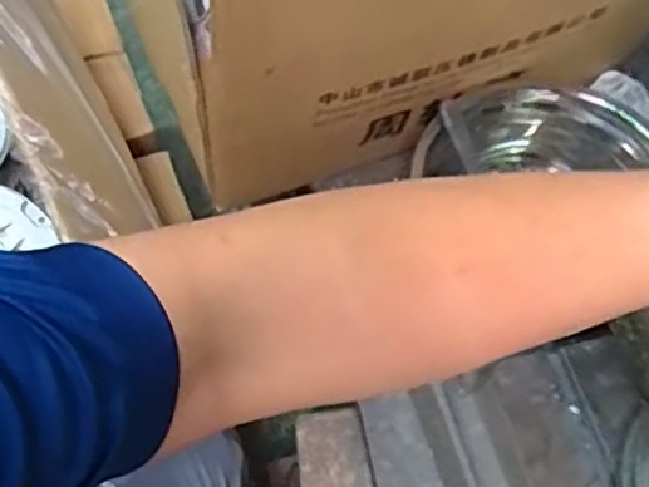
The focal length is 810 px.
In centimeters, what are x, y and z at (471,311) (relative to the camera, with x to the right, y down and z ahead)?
(5.3, 2.6, 31.0)

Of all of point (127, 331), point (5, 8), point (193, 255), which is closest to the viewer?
point (127, 331)

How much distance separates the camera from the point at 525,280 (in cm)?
31.5

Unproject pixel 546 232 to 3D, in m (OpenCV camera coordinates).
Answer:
(0.080, -0.003, 0.317)

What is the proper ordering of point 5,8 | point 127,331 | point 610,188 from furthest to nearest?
point 5,8, point 610,188, point 127,331

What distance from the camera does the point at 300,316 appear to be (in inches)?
11.44

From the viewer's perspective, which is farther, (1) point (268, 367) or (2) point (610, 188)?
(2) point (610, 188)

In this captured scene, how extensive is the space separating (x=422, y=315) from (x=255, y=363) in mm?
63

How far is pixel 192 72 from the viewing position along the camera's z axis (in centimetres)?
64.9

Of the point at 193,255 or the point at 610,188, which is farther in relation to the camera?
the point at 610,188

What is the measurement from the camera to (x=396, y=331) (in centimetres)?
30.0

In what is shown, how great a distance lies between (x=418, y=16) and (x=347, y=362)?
425 mm

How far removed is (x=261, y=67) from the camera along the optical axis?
0.636 meters

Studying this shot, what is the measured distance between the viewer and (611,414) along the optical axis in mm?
634

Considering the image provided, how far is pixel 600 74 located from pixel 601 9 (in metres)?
0.131

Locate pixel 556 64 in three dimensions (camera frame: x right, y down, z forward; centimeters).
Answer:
(20.3, -15.8, 79.3)

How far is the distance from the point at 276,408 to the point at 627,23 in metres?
0.607

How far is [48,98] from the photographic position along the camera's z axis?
0.666 meters

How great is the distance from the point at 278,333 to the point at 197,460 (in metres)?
0.403

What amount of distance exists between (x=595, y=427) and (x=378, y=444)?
0.536ft

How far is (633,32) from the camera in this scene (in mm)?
807

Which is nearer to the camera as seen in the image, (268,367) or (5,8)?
(268,367)

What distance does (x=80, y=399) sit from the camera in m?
0.247
